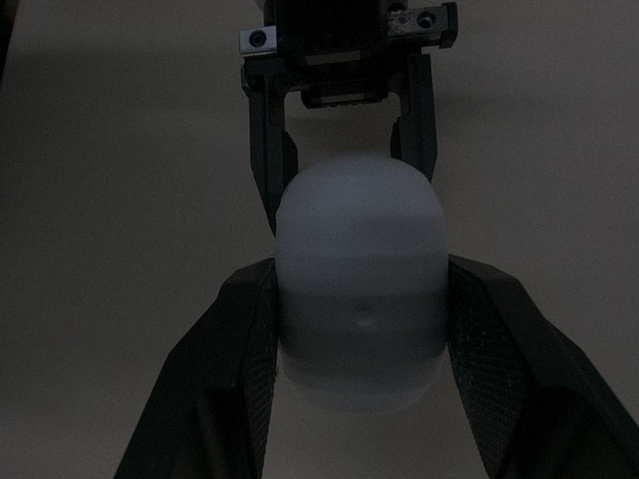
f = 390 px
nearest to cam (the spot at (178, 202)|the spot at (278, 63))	the spot at (278, 63)
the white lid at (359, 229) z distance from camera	0.080 meters
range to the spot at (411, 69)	0.134 meters
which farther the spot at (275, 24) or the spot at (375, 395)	the spot at (275, 24)
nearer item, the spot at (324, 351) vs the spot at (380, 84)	the spot at (324, 351)
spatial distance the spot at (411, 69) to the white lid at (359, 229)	0.081 meters
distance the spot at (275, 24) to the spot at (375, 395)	0.120 meters
